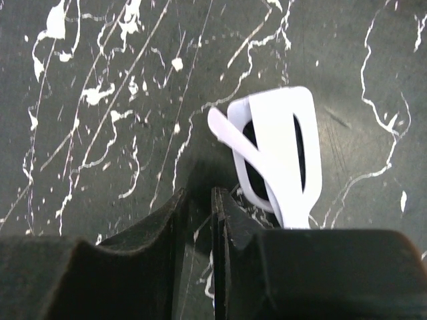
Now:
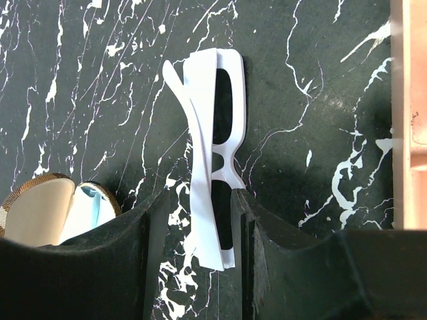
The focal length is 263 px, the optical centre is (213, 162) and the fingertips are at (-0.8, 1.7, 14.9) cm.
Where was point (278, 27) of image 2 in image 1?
[347, 58]
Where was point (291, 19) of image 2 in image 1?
[363, 48]
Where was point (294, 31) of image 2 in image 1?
[368, 62]
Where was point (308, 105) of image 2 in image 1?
[396, 143]
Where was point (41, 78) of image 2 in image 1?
out of view
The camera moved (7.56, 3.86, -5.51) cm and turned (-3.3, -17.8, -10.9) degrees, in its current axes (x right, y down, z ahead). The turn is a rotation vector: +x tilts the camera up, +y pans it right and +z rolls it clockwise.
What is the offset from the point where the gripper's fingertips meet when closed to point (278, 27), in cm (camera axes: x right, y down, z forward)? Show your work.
In image 1: (347, 58)
Lens distortion: small
Corrected for the turn = (347, 58) rotated by (3.3, 17.8, 10.9) degrees = (507, 54)
Shift in x = 507 - 278 = 229 px
Pixels from centre = 507 - 213 = 294 px
Depth = (focal length * move right - pixels from centre * move ahead) / shift = (263 * 7.56 - 294 * (-5.51)) / 229 = (1988.28 - (-1619.94)) / 229 = 3608.22 / 229 = 15.8 cm
Right of the camera = (x - centre x) * depth / focal length = (278 - 213) * 15.8 / 263 = 3.9 cm
Down from the camera = (y - centre y) * depth / focal length = (27 - 162) * 15.8 / 263 = -8.1 cm
From the fingertips = (right, down, depth) - fingertips = (3.9, -8.1, 15.8) - (-0.8, 1.7, 14.9) = (4.7, -9.8, 0.9) cm
If I closed now, would that point be between the fingertips? no
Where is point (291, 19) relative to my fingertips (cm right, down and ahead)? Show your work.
In image 1: (363, 48)
Lens distortion: small
Corrected for the turn = (363, 48) rotated by (3.3, 17.8, 10.9) degrees = (538, 41)
Shift in x = 538 - 291 = 247 px
Pixels from centre = 538 - 213 = 325 px
Depth = (focal length * move right - pixels from centre * move ahead) / shift = (263 * 7.56 - 325 * (-5.51)) / 247 = (1988.28 - (-1790.75)) / 247 = 3779.03 / 247 = 15.3 cm
Right of the camera = (x - centre x) * depth / focal length = (291 - 213) * 15.3 / 263 = 4.5 cm
Down from the camera = (y - centre y) * depth / focal length = (19 - 162) * 15.3 / 263 = -8.3 cm
From the fingertips = (right, down, depth) - fingertips = (4.5, -8.3, 15.3) - (-0.8, 1.7, 14.9) = (5.3, -10.0, 0.4) cm
If I closed now, would that point be between the fingertips? no
